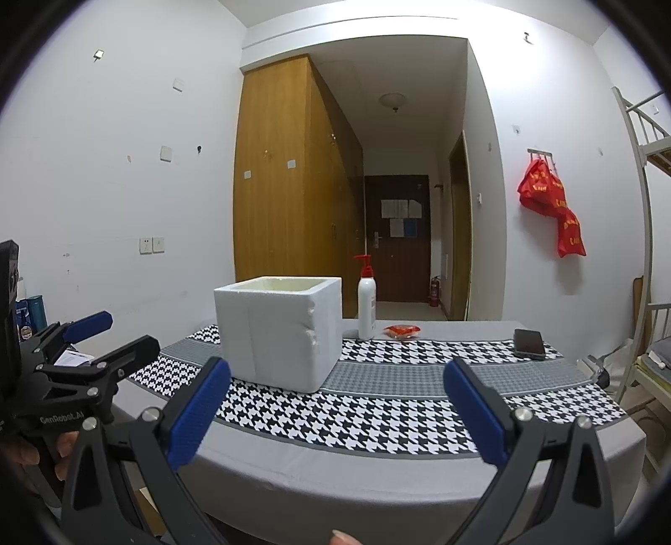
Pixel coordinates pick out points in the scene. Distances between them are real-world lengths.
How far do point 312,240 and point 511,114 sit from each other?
1664 mm

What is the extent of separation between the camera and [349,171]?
2893 mm

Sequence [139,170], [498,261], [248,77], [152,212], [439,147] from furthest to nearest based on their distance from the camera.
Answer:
1. [439,147]
2. [248,77]
3. [498,261]
4. [152,212]
5. [139,170]

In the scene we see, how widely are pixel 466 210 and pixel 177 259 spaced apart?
2.790m

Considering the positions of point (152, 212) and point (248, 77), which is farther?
point (248, 77)

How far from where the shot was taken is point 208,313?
61.59 inches

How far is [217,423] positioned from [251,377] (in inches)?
4.59

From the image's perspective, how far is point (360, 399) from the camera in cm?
35.9

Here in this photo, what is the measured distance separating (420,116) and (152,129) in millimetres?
2881

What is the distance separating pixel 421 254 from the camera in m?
3.893

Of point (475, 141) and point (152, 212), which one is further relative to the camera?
point (475, 141)

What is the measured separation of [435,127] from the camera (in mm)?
2794

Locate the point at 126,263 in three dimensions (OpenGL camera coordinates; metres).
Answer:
(-1.023, 0.107, -0.941)

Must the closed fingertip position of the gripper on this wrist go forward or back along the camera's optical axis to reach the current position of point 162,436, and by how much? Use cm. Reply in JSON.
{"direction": "back", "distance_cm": 7.2}

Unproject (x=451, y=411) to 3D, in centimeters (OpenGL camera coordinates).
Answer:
(16.2, -17.8, -30.4)

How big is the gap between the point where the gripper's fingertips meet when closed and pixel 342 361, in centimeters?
38.2

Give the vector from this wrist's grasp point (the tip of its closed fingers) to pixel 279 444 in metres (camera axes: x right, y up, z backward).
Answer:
(-0.070, -0.154, -0.131)

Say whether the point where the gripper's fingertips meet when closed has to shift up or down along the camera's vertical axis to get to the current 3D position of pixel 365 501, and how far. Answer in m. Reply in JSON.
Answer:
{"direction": "down", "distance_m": 0.167}

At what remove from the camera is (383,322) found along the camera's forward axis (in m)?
0.726

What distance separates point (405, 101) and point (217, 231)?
235.7 centimetres

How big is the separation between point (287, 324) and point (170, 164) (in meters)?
1.389

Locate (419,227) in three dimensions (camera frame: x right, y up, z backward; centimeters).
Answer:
(130.9, 91.8, -383.1)

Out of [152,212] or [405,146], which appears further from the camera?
[405,146]

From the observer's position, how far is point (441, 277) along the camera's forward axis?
3.614 m

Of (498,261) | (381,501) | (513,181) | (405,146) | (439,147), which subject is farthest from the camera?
(405,146)

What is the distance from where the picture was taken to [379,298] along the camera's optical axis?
4186mm

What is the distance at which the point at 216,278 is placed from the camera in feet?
5.392
